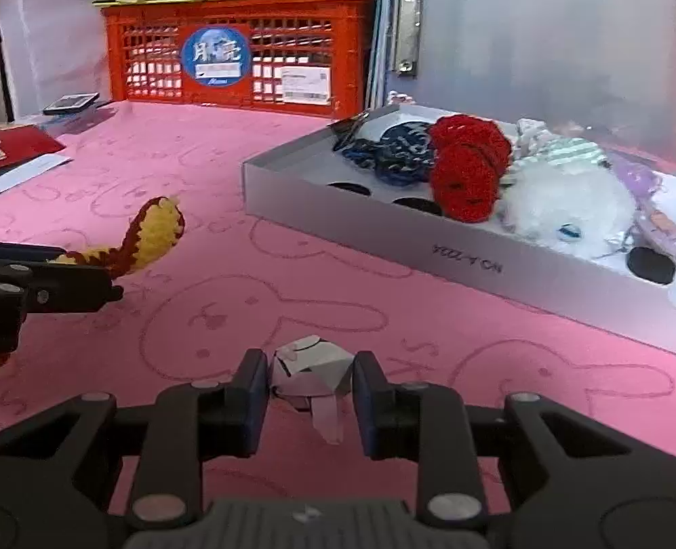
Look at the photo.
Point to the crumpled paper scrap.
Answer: <308, 373>
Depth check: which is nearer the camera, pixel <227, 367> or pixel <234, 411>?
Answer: pixel <234, 411>
